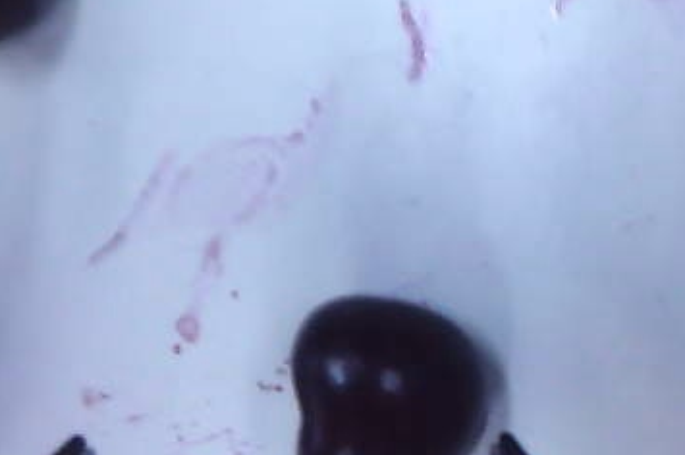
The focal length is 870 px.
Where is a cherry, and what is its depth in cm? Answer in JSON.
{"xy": [384, 396], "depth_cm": 11.7}
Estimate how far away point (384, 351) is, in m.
0.120
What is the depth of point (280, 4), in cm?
15.3
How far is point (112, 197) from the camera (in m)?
0.158
